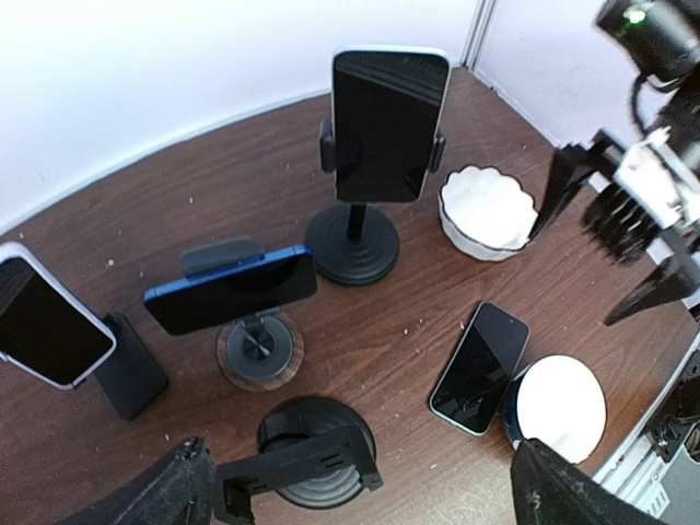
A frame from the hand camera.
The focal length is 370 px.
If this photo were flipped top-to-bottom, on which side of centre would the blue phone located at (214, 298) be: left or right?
left
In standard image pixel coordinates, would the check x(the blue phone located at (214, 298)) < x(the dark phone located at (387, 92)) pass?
yes
